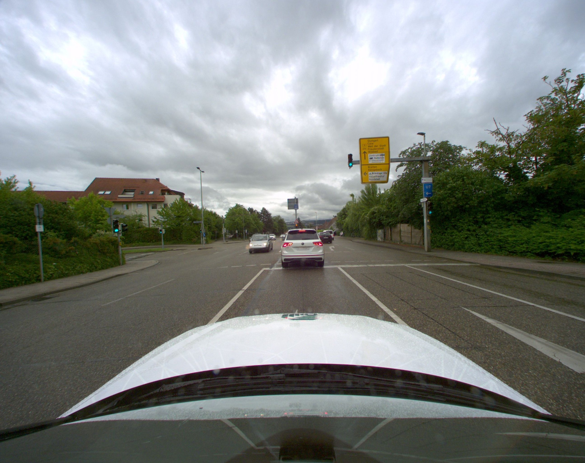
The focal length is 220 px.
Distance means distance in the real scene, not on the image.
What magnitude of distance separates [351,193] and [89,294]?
43.7 m

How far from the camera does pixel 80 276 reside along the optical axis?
9.94m

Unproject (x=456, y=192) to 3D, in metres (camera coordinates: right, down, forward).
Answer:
(9.04, -2.11, 12.36)

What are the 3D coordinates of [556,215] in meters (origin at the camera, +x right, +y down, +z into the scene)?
(12.31, -0.68, 10.36)

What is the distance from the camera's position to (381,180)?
1459 centimetres

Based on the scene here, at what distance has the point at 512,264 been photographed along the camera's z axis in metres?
8.80

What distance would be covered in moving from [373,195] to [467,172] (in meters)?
17.0

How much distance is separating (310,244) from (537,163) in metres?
14.8

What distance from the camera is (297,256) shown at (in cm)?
862

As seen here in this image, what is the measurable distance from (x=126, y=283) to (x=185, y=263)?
17.4ft

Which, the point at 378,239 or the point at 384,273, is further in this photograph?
the point at 378,239

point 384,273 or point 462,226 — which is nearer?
point 384,273

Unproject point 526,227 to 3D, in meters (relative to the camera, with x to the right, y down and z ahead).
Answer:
(11.54, -0.12, 11.00)

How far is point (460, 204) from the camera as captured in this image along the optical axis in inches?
484

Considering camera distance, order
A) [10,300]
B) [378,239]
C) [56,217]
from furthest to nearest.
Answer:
[378,239] > [56,217] > [10,300]

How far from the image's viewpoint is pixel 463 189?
40.0ft

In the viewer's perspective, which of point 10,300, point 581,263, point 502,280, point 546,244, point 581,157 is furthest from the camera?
point 581,157

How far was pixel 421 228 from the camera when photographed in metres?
18.3

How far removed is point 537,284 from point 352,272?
4.84 metres

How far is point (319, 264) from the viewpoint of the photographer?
9251 mm

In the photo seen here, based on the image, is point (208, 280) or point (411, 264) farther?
point (411, 264)

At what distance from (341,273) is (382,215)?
66.1 ft

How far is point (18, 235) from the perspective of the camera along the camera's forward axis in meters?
9.66
